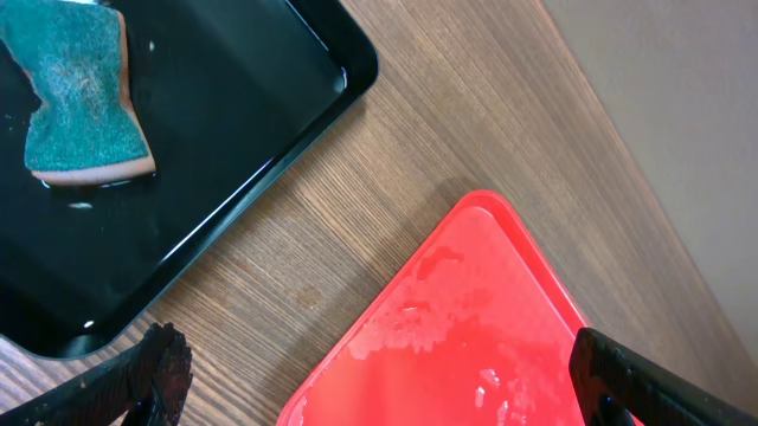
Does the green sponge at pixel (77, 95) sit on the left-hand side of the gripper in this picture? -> yes
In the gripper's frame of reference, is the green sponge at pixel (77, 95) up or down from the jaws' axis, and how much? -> up by 1.6 inches
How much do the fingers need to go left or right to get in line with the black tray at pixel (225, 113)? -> left by 4.2 inches
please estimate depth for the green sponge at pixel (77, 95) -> 7.8 inches
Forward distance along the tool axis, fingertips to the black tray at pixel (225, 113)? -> 7.8 inches
